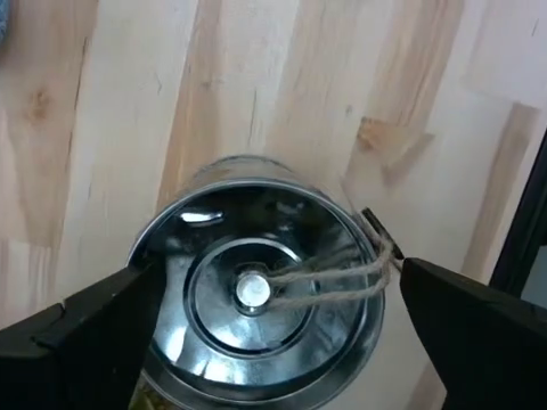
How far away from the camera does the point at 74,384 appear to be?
0.062 metres

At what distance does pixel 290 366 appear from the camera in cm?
11.6

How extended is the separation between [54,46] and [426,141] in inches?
7.72

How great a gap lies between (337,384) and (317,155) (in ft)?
0.387

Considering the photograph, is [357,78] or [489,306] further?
[357,78]

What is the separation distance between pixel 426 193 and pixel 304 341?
0.441 ft

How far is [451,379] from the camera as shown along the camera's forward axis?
8.7 cm

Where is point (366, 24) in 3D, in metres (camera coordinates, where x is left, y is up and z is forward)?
(-0.047, 0.091, 0.189)

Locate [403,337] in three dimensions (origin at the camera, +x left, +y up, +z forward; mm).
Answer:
(-80, -82, 231)

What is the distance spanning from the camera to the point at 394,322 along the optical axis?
0.227 m

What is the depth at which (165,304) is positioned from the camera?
0.354ft

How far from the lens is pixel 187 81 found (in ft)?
0.595

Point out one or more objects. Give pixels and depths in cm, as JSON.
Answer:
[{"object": "silvery metal holder", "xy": [253, 297], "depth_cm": 10.6}]

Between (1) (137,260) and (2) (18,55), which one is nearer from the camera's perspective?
(1) (137,260)

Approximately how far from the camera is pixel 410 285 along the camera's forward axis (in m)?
0.104

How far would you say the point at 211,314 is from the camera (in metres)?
0.110

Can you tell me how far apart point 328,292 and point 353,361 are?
2.5cm

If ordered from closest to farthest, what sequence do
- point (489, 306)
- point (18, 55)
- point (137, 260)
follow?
point (489, 306) → point (137, 260) → point (18, 55)
